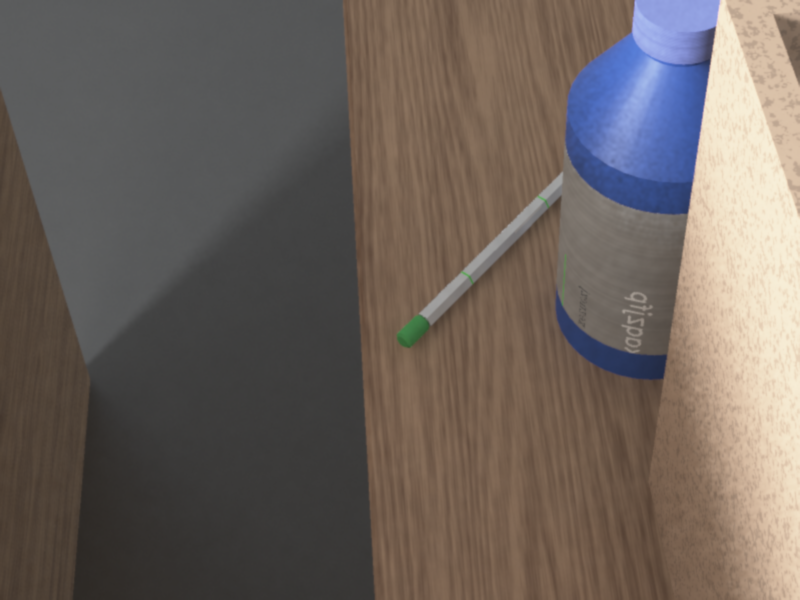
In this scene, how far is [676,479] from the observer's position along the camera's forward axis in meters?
0.515

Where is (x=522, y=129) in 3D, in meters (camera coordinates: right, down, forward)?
(0.052, -0.072, 0.681)

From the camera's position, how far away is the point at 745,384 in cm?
41.1

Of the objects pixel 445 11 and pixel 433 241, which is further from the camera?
pixel 445 11

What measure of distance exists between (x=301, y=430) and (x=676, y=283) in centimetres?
104.0

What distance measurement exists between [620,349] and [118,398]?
1079 millimetres

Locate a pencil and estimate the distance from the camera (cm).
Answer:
[479,265], 62.4 cm

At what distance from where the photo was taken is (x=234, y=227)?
174.0 centimetres

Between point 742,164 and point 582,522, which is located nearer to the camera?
point 742,164

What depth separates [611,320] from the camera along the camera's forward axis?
0.575m

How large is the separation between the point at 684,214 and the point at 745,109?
0.465 ft

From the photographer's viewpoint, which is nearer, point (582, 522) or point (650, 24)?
point (650, 24)

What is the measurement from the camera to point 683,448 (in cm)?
49.9

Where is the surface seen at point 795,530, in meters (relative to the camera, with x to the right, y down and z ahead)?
(0.092, 0.054, 0.376)

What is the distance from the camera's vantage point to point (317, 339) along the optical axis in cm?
163.7

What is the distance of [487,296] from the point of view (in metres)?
0.623

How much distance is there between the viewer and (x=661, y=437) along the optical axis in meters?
0.534

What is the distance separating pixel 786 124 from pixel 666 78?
5.61 inches
